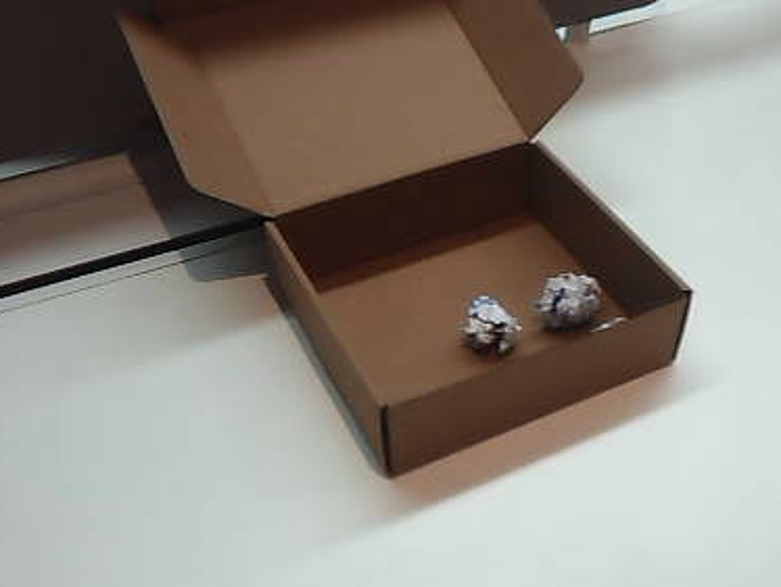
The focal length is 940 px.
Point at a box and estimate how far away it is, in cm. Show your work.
Position in the image: (356, 65)
Endpoints: (270, 220), (574, 66)
Apparent span = sqrt((574 - 270)**2 + (220 - 66)**2) = 341 px
Real span ~ 24.0 cm
Distance = focal length * real span / apparent span = 940 * 24.0 / 341 = 66.2 cm
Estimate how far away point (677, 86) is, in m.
0.84
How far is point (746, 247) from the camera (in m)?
0.69
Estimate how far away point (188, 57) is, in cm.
66.4
